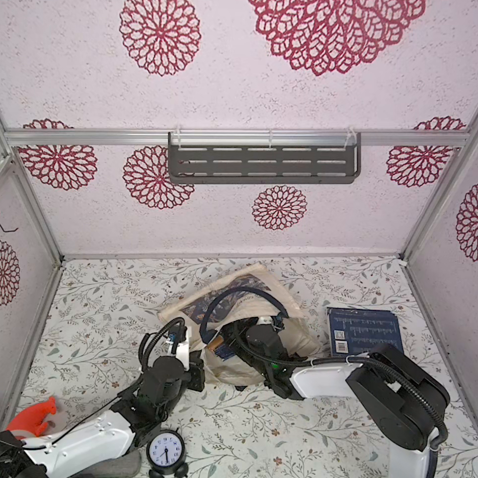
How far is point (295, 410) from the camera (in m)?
0.907
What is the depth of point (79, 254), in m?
1.270
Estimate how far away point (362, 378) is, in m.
0.525
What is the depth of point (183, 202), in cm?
112.7
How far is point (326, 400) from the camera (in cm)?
92.1
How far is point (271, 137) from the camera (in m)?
0.933
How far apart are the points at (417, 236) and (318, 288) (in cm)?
37.4
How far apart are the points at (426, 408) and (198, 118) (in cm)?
80.1
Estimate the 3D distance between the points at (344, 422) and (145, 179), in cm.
83.4
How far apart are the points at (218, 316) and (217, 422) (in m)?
0.254
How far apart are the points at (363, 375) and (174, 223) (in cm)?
81.6
